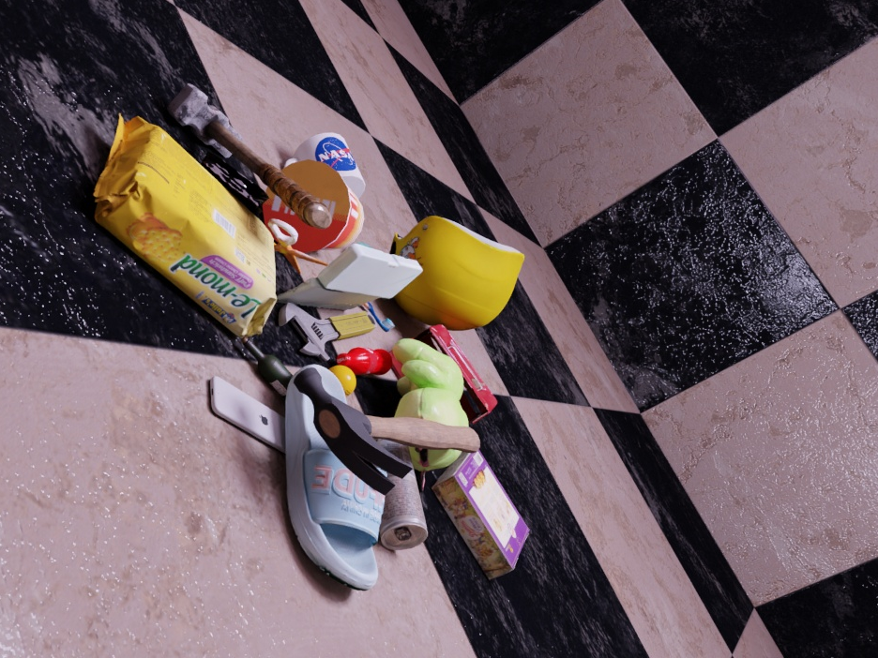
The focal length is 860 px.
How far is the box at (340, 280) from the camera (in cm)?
112.2
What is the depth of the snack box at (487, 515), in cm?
119.8
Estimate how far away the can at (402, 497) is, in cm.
99.4
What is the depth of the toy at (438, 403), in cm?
113.2
